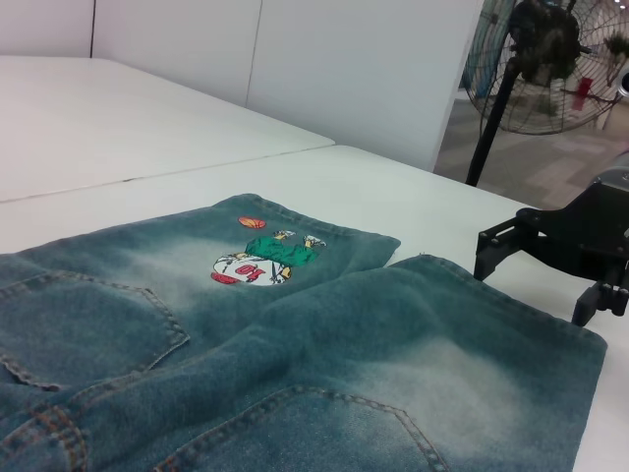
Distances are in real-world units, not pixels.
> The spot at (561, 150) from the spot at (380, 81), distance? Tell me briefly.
They're about 292.3 centimetres apart.
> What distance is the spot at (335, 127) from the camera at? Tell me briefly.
I'd say 109.2 centimetres.
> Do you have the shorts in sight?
yes
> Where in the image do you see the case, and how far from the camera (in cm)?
I can't find the case in this picture.
